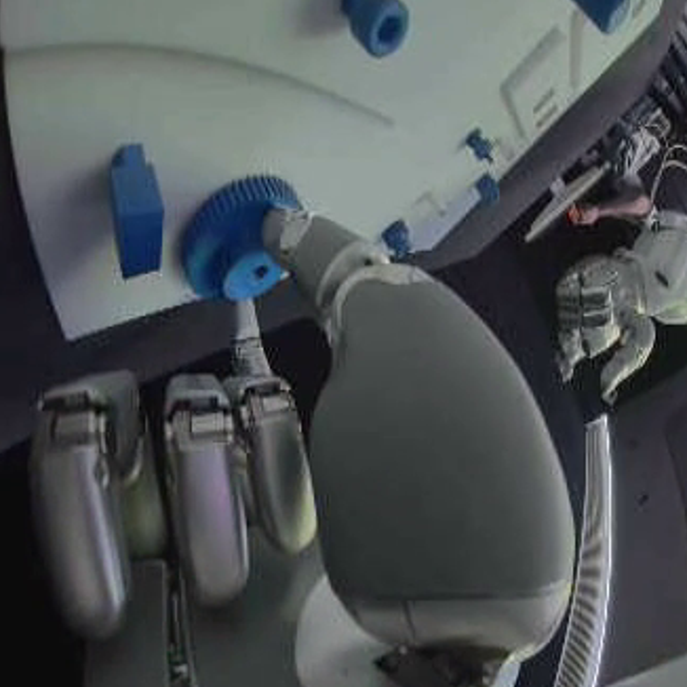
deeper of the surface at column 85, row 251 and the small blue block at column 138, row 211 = The surface at column 85, row 251.
